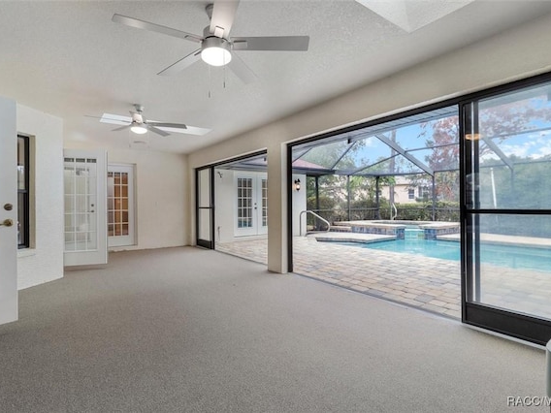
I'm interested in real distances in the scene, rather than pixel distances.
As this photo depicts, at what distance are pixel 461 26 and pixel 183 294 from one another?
3919mm

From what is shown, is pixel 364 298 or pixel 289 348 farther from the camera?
pixel 364 298

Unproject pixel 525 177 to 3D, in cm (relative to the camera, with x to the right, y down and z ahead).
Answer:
(210, -24, 246)

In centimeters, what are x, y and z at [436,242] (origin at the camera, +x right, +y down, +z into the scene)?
(459, 104, 833)

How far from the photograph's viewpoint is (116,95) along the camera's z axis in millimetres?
3569

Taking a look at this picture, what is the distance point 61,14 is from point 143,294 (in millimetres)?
3026

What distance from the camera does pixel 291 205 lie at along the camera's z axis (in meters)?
4.82

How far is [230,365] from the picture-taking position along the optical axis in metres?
2.05

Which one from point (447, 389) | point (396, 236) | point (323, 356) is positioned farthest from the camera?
point (396, 236)

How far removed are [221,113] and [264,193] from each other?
5538 mm

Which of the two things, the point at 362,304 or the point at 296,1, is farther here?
the point at 362,304

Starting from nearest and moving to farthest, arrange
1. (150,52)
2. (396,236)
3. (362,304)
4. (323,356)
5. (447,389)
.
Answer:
(447,389) < (323,356) < (150,52) < (362,304) < (396,236)

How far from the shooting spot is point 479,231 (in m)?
2.71

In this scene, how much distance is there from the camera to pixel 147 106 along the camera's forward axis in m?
4.00

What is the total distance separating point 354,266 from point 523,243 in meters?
2.90

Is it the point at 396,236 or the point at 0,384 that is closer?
the point at 0,384

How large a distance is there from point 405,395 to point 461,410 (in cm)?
28

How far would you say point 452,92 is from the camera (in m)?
2.66

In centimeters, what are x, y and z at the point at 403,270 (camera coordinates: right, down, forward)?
(213, 108, 484)

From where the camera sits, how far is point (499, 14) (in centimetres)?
212

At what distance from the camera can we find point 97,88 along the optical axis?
3354mm

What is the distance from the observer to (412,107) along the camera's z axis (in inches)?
118

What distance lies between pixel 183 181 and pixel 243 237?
254 centimetres
